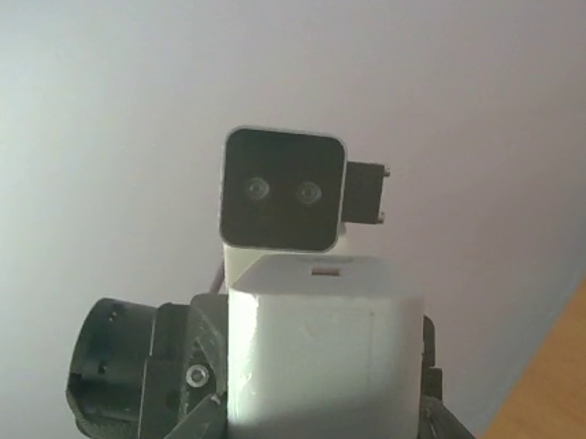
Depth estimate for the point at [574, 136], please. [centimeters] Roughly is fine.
71 centimeters.

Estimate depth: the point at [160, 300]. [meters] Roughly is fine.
0.65 meters.

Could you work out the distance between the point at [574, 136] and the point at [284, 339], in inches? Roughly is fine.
30 inches.

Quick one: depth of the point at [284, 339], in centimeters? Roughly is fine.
7 centimeters.

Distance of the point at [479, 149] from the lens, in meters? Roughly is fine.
0.69 meters.

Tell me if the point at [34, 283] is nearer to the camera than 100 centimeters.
Yep.

